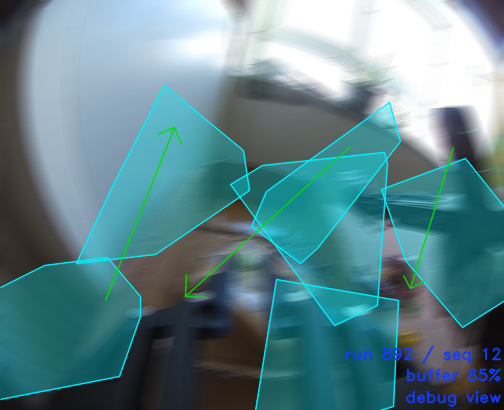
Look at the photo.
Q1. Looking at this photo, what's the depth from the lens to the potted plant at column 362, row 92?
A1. From the look of it, the potted plant at column 362, row 92 is 21.5 inches from the camera.

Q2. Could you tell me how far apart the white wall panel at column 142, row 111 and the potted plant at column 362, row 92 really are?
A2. From the white wall panel at column 142, row 111 to the potted plant at column 362, row 92 it is 29.6 inches.

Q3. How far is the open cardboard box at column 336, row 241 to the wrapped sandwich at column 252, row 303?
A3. Straight-line distance, the open cardboard box at column 336, row 241 to the wrapped sandwich at column 252, row 303: 4.6 inches.

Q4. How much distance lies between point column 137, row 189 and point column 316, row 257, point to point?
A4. The vector from point column 137, row 189 to point column 316, row 257 has a length of 9.5 inches.

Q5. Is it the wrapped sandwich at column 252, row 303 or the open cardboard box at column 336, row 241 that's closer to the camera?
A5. When the wrapped sandwich at column 252, row 303 and the open cardboard box at column 336, row 241 are compared by distance to the camera, the closer is the wrapped sandwich.

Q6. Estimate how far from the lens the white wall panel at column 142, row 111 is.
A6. The camera is separated from the white wall panel at column 142, row 111 by 6.7 inches.

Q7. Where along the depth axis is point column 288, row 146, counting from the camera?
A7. The estimated depth of point column 288, row 146 from the camera is 26.8 inches.

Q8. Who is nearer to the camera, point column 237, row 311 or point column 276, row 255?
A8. Looking at point column 237, row 311 and point column 276, row 255, the camera sits closer to point column 237, row 311.

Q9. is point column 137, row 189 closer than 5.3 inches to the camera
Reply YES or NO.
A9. NO

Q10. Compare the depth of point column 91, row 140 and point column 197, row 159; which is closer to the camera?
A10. Of point column 197, row 159 and point column 91, row 140, the one nearer the lens is point column 91, row 140.

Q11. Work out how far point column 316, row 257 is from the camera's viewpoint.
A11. Measured from the camera, point column 316, row 257 is 9.2 inches away.

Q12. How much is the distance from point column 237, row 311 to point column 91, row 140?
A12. The distance separating point column 237, row 311 and point column 91, row 140 is roughly 7.1 inches.

